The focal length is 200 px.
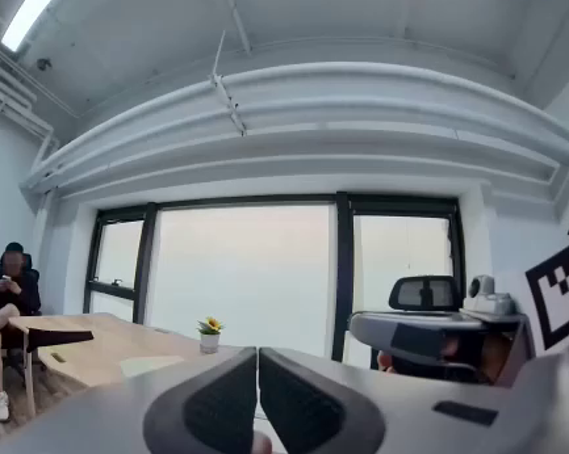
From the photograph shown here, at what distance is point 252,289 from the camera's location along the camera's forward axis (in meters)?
1.420

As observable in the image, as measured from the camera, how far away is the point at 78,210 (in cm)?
150.8

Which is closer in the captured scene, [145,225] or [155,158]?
[155,158]

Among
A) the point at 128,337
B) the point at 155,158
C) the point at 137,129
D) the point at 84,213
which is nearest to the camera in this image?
the point at 128,337

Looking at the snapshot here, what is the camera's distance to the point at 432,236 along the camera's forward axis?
1337mm

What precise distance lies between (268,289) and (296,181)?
0.790 m

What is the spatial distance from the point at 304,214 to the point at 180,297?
123.7cm

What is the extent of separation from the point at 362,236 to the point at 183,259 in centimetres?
145.5

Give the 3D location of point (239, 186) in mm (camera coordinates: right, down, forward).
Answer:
(-319, -296, 1412)

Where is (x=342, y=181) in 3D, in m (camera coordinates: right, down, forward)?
(0.384, -0.302, 1.315)

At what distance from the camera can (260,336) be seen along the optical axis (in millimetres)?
1316

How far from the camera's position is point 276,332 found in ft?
4.303

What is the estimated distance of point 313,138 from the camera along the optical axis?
4.163ft

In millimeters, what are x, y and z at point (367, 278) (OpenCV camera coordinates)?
(583, 350, 1326)

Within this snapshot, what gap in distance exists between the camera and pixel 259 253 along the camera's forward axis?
58.68 inches

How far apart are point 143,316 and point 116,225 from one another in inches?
43.98

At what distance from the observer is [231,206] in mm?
1623

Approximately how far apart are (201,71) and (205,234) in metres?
1.575

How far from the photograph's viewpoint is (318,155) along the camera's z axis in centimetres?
126.5

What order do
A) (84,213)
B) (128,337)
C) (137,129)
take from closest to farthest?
(128,337) → (137,129) → (84,213)

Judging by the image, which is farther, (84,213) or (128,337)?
(84,213)

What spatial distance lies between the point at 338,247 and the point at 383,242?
1.114 ft
